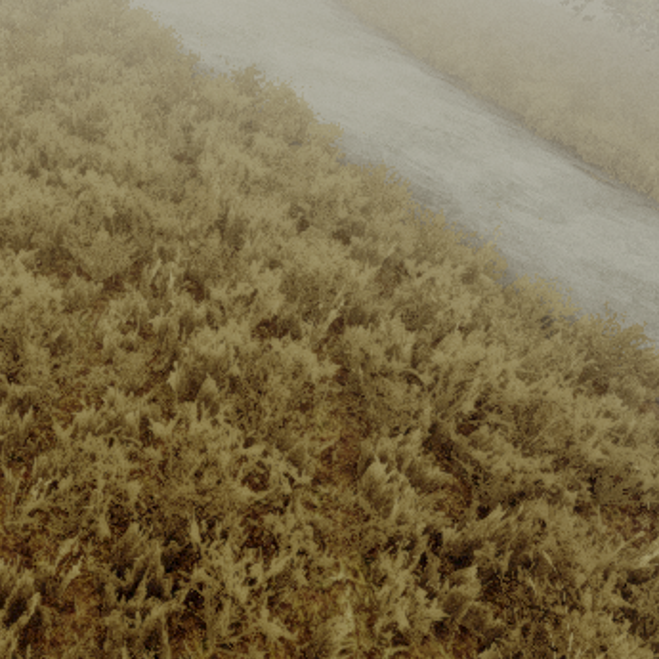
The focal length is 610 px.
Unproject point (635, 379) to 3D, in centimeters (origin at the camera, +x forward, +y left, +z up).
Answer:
(590, -262, -36)

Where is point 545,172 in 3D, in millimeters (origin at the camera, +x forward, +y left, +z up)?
(10982, -3728, 2819)

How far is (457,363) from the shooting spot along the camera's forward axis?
4759 millimetres

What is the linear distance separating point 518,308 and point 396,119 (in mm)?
5946

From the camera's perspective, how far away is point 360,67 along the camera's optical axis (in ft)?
43.1

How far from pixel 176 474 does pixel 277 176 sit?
3866mm

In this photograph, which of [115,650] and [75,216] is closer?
[115,650]

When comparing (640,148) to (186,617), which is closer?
(186,617)

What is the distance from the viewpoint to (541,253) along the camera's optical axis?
8212 millimetres

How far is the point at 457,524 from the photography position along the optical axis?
13.1ft

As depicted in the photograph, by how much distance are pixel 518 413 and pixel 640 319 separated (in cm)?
361

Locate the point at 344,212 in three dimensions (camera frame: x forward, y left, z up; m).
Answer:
(6.09, -0.14, 1.19)

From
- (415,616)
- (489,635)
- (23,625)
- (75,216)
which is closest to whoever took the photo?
(23,625)

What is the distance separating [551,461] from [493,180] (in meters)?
6.50

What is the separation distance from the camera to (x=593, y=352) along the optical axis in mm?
6152

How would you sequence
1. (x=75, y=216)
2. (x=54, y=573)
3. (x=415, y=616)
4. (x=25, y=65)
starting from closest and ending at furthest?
(x=54, y=573) → (x=415, y=616) → (x=75, y=216) → (x=25, y=65)

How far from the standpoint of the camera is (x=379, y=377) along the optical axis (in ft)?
15.4

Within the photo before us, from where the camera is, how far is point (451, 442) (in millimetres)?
4728

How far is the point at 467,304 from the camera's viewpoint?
5.54m

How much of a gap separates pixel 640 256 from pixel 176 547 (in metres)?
8.25

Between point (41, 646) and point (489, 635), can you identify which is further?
point (489, 635)

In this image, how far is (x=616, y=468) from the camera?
467 centimetres

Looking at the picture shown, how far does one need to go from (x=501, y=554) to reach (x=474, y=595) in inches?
12.5
